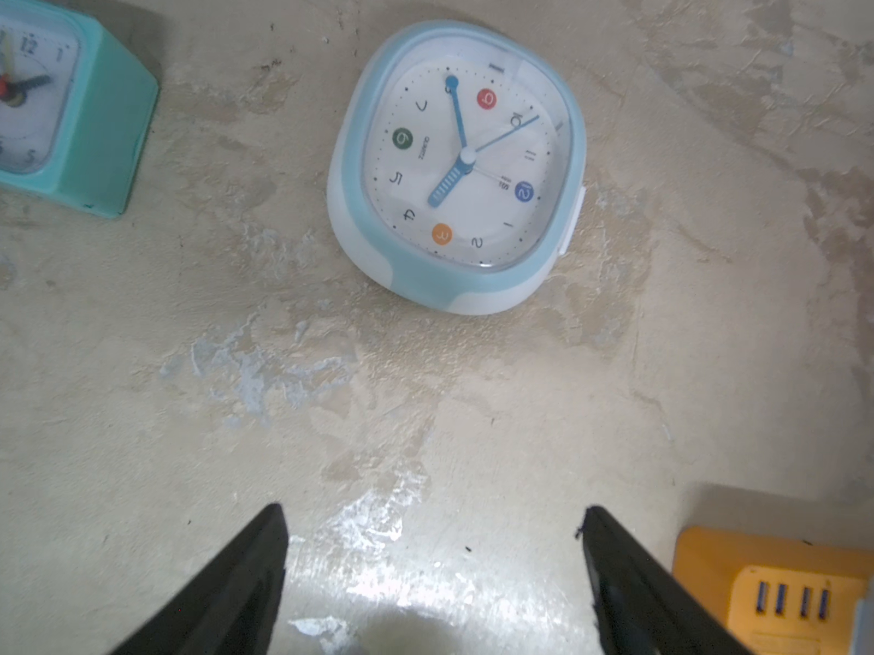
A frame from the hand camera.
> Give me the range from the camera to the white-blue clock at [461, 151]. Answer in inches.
The camera is 5.5 inches from the white-blue clock at [461, 151].
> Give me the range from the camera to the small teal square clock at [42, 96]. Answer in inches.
The camera is 4.9 inches from the small teal square clock at [42, 96].
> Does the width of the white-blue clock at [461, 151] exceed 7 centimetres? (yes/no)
yes
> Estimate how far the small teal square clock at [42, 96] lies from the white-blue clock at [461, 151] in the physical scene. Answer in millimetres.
They're about 144 millimetres apart.
